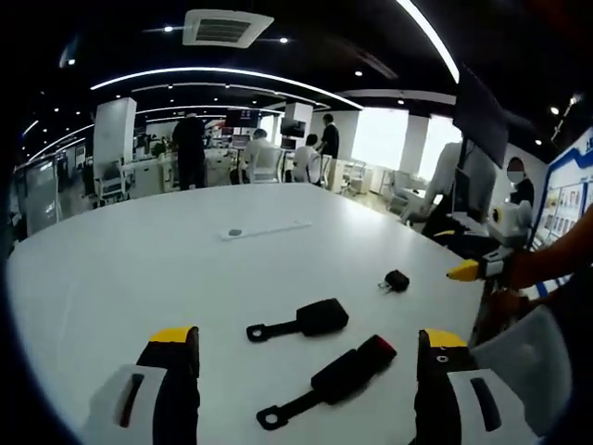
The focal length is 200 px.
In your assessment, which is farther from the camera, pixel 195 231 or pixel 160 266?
pixel 195 231

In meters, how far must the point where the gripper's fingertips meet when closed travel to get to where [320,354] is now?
0.182

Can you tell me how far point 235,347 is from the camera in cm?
24.4

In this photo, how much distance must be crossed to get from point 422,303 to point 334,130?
3.750 meters

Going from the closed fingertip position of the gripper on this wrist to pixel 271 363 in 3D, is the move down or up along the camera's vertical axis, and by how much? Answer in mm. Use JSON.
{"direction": "down", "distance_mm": 118}

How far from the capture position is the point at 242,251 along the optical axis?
18.59 inches

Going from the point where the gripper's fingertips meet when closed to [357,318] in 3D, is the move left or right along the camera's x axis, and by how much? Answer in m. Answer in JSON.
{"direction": "right", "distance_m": 0.087}

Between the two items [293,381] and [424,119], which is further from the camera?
[424,119]

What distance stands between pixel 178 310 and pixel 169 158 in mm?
3220

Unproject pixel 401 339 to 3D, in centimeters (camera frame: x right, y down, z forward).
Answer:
(16.7, 18.0, 28.6)

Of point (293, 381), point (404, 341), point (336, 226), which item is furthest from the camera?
point (336, 226)

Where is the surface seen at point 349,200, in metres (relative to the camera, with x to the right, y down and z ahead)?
(0.236, -0.206, 1.059)

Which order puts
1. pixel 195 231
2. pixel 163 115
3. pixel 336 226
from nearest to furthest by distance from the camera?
pixel 195 231, pixel 336 226, pixel 163 115

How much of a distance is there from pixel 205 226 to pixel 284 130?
381.9 centimetres

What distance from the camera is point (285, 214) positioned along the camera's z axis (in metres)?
0.739

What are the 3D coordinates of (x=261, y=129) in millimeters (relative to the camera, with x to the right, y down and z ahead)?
(-732, -1744, 2752)

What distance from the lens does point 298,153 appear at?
3108 mm

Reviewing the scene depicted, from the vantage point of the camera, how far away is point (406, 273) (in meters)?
0.481

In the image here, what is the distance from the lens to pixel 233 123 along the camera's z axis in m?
3.001

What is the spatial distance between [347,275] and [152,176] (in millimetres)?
3270

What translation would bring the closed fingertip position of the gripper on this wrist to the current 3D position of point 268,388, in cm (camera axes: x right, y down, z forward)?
(-5.4, 13.6, 7.9)

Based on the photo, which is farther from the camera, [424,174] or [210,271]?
[424,174]

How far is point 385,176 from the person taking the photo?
425.6 cm

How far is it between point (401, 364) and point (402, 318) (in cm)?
11.0

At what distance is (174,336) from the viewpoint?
0.251ft

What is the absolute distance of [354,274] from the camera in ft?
1.477

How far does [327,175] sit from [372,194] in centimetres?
126.6
